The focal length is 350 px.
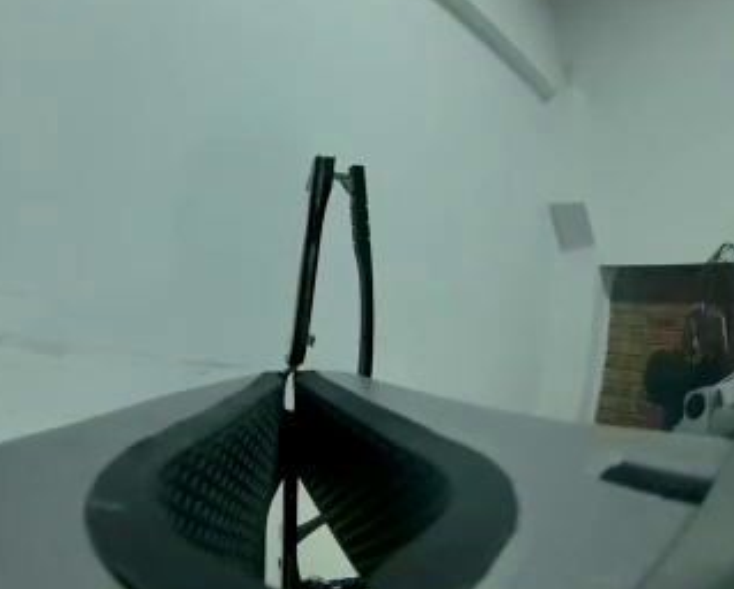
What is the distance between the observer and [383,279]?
0.782 m

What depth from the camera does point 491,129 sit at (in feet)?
3.492

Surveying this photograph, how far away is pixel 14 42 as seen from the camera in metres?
0.248

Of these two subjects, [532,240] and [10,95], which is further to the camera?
[532,240]

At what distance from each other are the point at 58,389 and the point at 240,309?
317 millimetres

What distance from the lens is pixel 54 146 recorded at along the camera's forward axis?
332mm

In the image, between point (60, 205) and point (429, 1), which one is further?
point (429, 1)

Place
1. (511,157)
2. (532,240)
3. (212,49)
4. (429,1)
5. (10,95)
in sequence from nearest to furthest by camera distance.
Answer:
(10,95) < (212,49) < (429,1) < (511,157) < (532,240)

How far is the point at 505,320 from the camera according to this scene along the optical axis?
118.3cm

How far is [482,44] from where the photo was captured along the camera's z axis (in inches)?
40.80

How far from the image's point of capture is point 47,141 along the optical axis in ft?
1.062

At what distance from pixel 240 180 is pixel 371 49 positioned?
1.589ft

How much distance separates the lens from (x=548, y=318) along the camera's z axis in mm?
1453

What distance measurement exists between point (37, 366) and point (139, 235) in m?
0.253

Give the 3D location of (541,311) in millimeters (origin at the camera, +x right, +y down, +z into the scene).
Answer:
(689, 87, 1394)

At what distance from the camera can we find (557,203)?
1409 millimetres

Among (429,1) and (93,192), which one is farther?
(429,1)

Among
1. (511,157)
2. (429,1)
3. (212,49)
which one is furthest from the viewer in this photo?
(511,157)

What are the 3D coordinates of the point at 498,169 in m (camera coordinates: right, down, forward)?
(0.444, -0.390, 1.098)

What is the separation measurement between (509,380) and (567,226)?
0.665 metres

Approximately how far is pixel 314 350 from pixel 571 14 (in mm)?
2064

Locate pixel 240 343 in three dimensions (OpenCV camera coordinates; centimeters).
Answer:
(-21.2, 9.1, 58.0)

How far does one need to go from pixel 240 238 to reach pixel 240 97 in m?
0.255
